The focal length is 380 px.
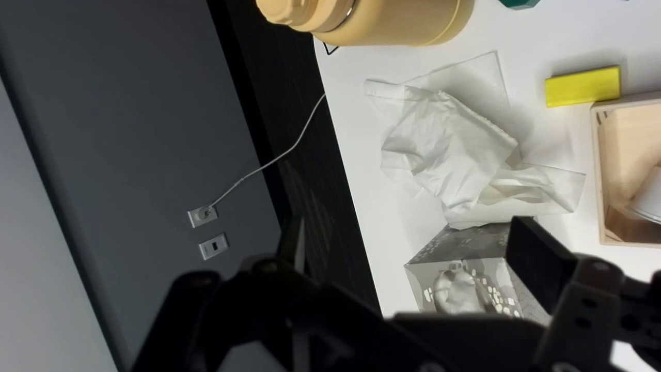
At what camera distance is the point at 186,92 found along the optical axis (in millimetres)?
1451

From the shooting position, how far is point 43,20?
1.15m

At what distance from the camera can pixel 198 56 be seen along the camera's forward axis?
150.1cm

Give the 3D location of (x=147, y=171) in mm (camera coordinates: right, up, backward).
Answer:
(-645, 53, -1313)

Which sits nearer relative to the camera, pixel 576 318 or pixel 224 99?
pixel 576 318

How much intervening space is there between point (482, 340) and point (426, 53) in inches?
17.24

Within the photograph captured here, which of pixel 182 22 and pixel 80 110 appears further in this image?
pixel 182 22

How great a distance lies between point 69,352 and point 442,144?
1203 mm

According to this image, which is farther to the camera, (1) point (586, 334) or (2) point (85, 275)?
(2) point (85, 275)

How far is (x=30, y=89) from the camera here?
1107mm

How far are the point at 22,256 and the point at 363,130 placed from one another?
1.05 meters

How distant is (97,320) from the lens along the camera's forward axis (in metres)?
1.15

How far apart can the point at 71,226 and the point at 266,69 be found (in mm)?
904

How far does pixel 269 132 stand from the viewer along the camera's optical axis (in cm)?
167.4

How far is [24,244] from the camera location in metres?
1.04

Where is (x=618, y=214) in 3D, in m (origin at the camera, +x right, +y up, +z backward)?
(0.289, -0.027, -0.385)

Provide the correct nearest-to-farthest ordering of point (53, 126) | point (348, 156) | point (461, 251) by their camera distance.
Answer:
point (461, 251), point (348, 156), point (53, 126)

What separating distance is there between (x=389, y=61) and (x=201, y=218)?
1130mm

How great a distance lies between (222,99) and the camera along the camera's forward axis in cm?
155.4

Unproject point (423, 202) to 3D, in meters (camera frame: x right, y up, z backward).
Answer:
(0.125, -0.022, -0.529)

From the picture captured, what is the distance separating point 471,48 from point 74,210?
1.20 meters

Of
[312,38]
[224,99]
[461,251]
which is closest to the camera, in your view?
[461,251]

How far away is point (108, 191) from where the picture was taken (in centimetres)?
121.5
